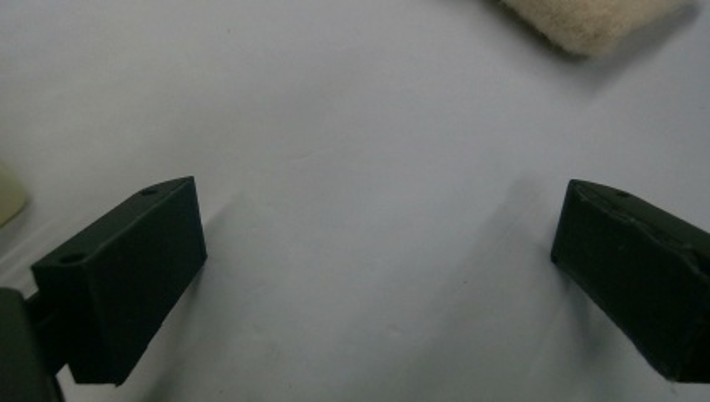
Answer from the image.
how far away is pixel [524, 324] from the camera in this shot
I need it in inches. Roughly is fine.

Seen from the camera, pixel [524, 324] lies at a depth of 4 in.

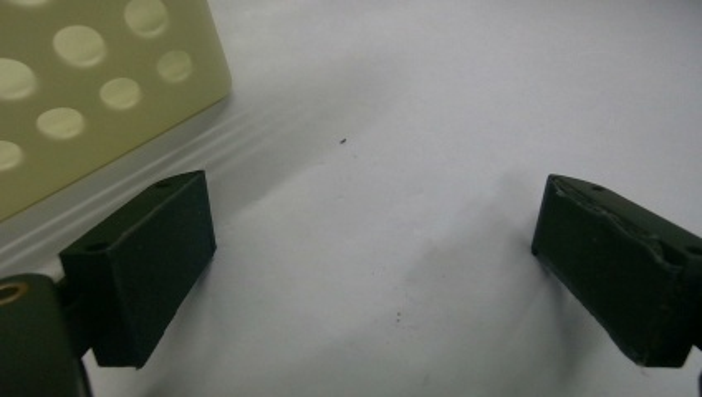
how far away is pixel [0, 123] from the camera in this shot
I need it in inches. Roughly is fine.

Seen from the camera, pixel [0, 123] lies at a depth of 3 in.

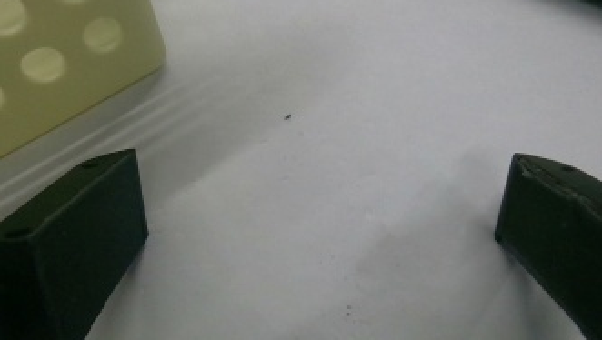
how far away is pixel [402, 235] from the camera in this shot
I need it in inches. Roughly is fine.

Seen from the camera, pixel [402, 235] lies at a depth of 4 in.

